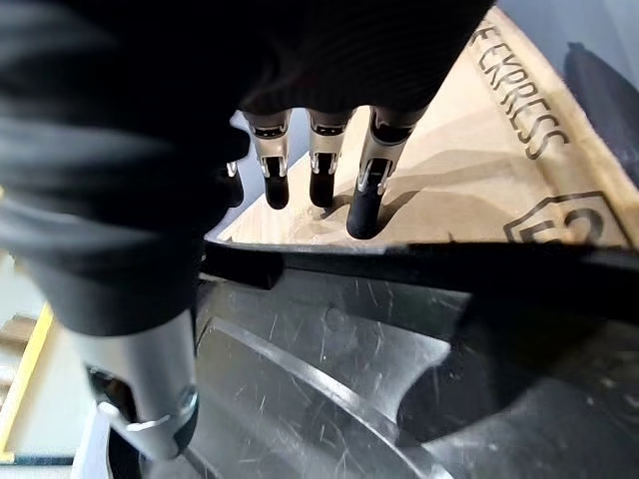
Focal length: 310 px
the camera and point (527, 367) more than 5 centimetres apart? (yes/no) Yes
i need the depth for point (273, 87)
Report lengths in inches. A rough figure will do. 3 inches
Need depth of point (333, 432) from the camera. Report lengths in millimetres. 112 millimetres
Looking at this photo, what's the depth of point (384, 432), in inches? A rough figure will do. 4 inches
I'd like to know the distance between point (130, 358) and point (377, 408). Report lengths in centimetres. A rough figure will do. 8 centimetres
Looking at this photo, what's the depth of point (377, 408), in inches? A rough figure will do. 4 inches
